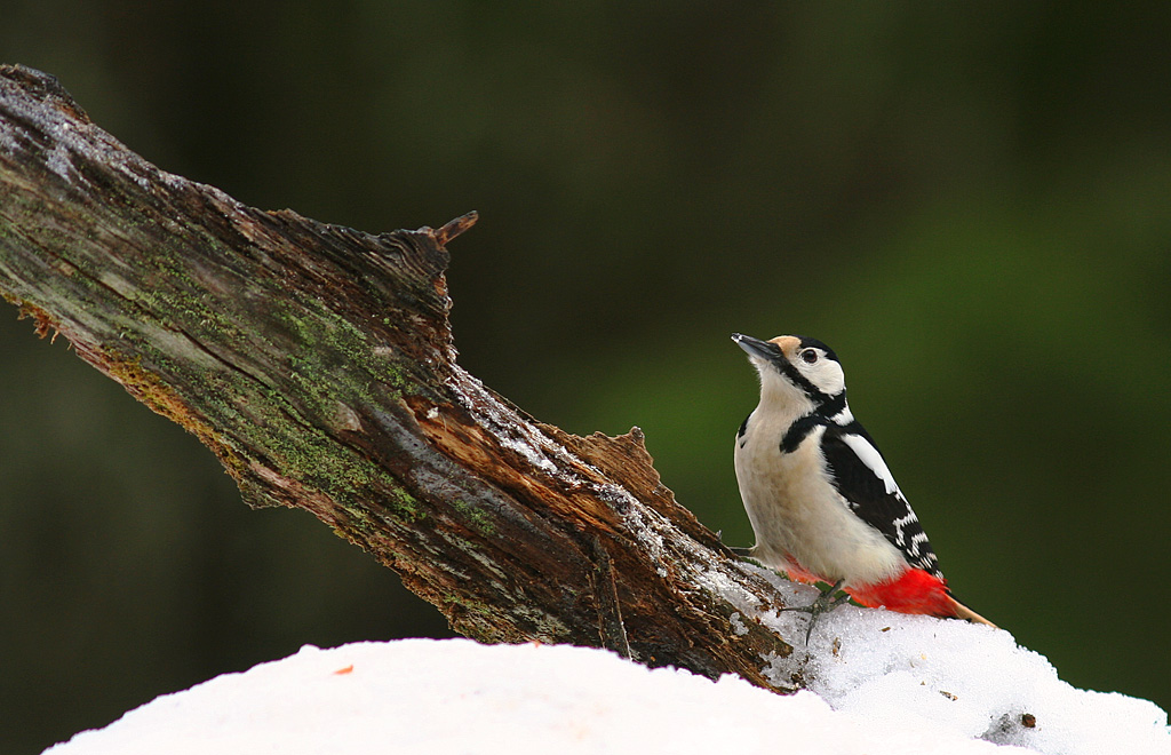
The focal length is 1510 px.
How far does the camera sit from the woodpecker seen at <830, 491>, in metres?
Approx. 0.748 m
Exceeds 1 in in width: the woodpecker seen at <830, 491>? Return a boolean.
True
